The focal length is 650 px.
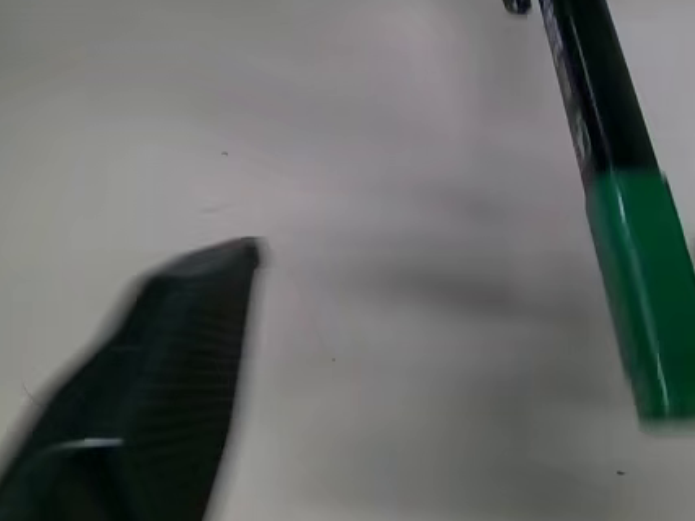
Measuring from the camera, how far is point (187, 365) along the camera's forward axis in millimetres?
74

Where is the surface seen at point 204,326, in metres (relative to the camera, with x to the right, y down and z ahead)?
(-0.017, 0.008, 0.079)

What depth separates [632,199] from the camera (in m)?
0.105

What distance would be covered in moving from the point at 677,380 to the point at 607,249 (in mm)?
26

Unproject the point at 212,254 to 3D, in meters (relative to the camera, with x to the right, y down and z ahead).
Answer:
(-0.018, -0.001, 0.089)

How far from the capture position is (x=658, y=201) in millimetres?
104

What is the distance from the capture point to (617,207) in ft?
0.345

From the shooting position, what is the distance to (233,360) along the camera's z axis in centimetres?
8.8

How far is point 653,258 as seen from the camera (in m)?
0.098

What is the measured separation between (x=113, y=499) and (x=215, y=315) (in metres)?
0.025

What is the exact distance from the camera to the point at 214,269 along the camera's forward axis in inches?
3.32

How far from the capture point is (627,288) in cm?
9.8

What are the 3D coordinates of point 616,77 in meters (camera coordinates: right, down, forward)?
(0.052, -0.036, 0.119)

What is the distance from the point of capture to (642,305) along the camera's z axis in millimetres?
95
